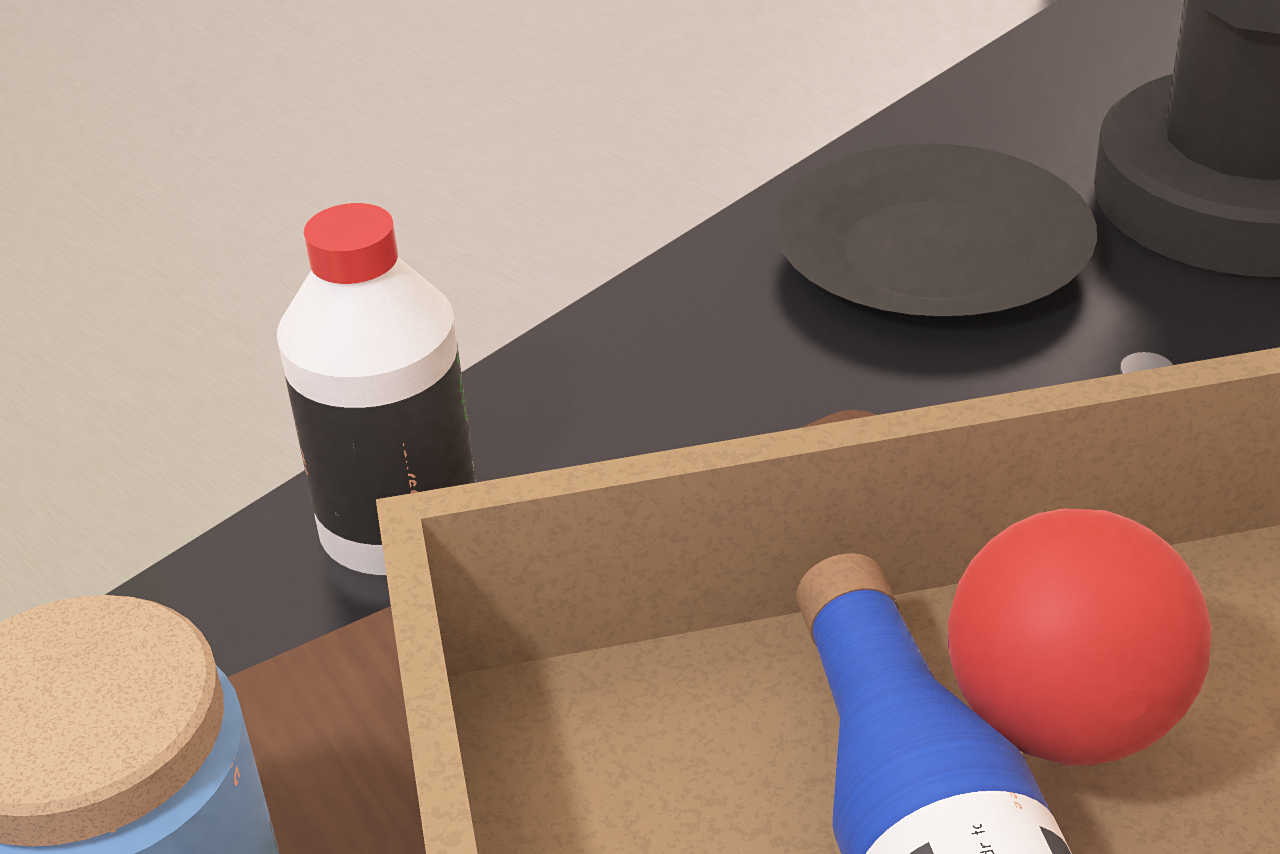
1. Give me the range from the camera to the plate at 935,229. Answer in inches.
about 32.5 inches
2. Tell me the distance from the viewpoint to the bottle at 370,381. Answer in inches.
about 24.2 inches
3. How far away from the viewer does the surface at 1169,813 sit? Answer in inches.
about 22.2 inches
4. Looking at this photo, is the surface at 1138,654 or the surface at 541,744 farther from where the picture was taken?
the surface at 541,744
5. 10 inches — is the surface at 958,469 closer than that to the camera? Write 1 for yes and 0 for no.
0
